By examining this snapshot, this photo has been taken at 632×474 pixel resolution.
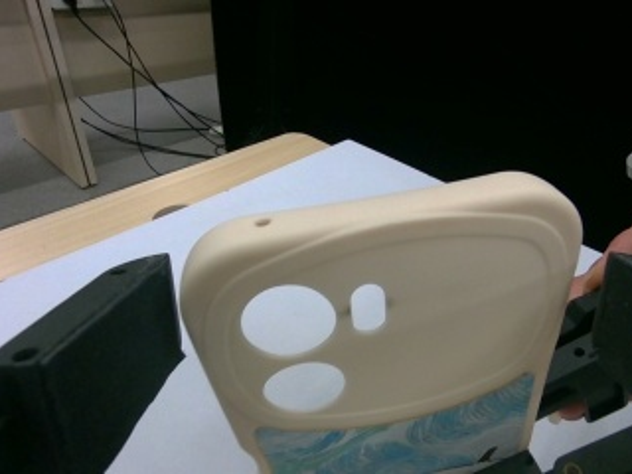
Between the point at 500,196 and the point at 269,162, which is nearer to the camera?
the point at 500,196

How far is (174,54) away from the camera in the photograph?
1648 mm

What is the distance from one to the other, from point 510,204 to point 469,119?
3.170 ft

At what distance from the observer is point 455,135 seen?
3.304 feet

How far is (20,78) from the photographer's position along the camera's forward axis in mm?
1381

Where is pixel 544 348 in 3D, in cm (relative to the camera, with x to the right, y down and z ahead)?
(6.0, 2.9, 10.7)

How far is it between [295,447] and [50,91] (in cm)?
166.3

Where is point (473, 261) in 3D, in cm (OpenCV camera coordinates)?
(3.4, 0.5, 9.1)

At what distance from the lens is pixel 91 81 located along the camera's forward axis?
150.6 centimetres

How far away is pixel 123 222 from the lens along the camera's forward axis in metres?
0.434

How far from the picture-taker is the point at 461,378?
10.7 cm

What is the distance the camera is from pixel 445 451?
121mm

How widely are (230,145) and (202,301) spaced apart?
1460mm

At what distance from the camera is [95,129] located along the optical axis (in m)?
2.005

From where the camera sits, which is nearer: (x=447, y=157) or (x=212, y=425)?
(x=212, y=425)

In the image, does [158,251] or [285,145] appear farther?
[285,145]

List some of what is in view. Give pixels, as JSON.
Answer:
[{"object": "case", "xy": [378, 318]}]

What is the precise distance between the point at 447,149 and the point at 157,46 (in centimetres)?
114.7
